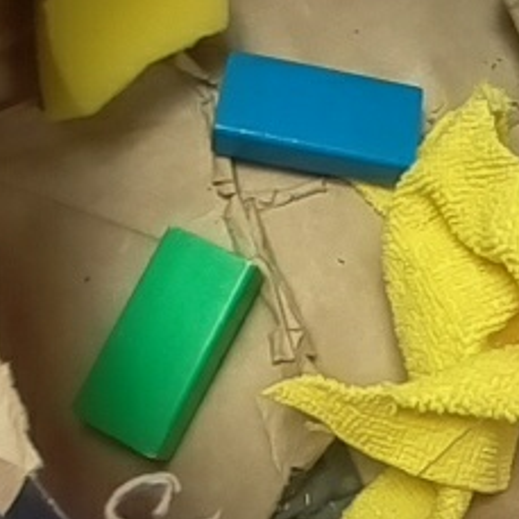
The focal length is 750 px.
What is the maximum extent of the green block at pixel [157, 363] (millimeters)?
~62 mm
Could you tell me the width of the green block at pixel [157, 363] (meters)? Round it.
~0.03 m
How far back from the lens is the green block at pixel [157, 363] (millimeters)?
~212 mm
